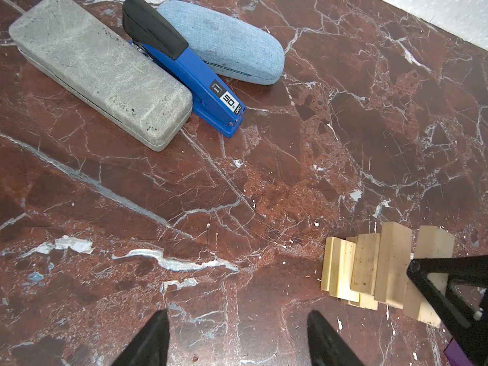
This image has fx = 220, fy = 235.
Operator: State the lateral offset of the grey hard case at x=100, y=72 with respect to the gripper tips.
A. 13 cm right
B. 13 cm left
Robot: B
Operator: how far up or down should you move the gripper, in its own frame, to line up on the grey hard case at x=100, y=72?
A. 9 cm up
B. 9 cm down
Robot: A
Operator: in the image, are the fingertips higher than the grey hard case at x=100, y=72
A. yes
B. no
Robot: B
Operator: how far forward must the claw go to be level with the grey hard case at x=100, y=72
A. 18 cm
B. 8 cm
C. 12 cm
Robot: A
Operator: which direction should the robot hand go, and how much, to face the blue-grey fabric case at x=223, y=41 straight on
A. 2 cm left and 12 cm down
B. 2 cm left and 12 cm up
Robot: B
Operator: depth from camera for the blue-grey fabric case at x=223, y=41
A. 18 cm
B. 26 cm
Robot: B
